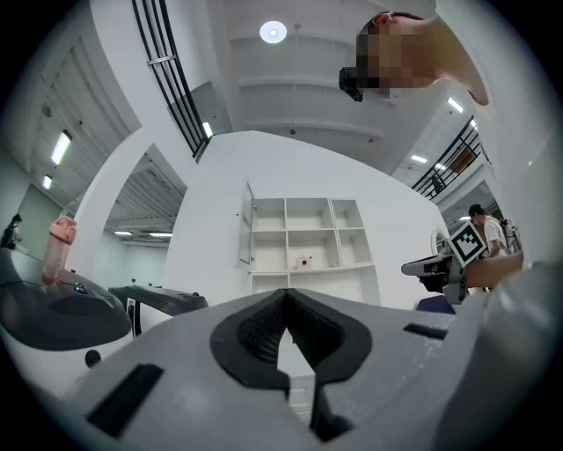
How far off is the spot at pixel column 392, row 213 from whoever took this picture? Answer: 1.42m
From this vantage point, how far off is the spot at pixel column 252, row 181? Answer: 1.61m
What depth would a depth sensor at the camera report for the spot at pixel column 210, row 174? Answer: 1.68m
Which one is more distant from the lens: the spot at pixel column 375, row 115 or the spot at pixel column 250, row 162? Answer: the spot at pixel column 375, row 115
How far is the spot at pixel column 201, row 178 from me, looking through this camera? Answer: 1.66m
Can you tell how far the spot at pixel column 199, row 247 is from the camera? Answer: 1.24m
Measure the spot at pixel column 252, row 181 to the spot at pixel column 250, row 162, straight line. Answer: 0.38m
